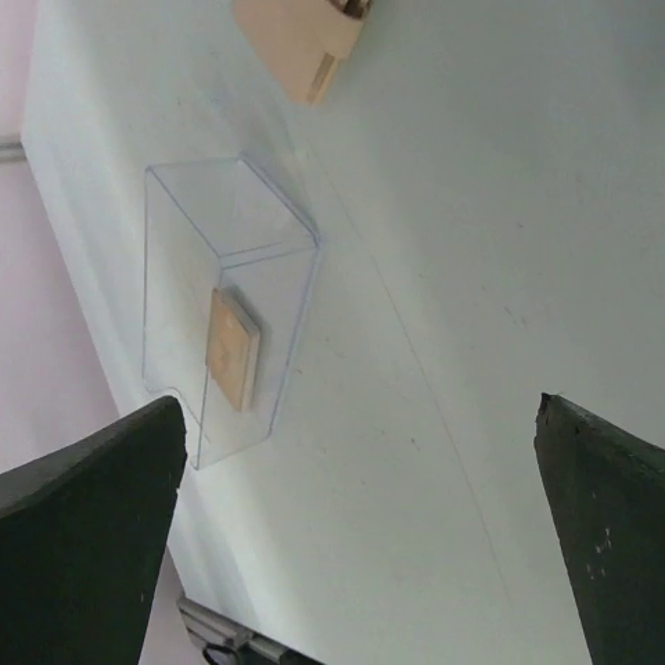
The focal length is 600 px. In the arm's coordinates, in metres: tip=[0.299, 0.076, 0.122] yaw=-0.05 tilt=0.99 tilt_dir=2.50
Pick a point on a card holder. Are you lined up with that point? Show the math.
Card holder: pixel (302, 33)
Going straight down, the gripper lands at: (598, 311)
Error right in the image ~ -0.157 m
Error up in the image ~ 0.095 m
Image right, in the arm's axes = (cos(yaw), sin(yaw)) = (cos(-0.05), sin(-0.05)) = (0.999, -0.050)
Image up, in the arm's axes = (-sin(yaw), cos(yaw)) = (0.050, 0.999)
Move = error right * image right + error up * image up = -0.157 * (0.999, -0.050) + 0.095 * (0.050, 0.999) = (-0.152, 0.103) m
New position = tip + move = (0.299, 0.076) + (-0.152, 0.103) = (0.147, 0.179) m
Distance to move = sqrt((-0.152)**2 + 0.103**2) = 0.184 m
Lined up (within 0.02 m)? 0.184 >= 0.02, so no
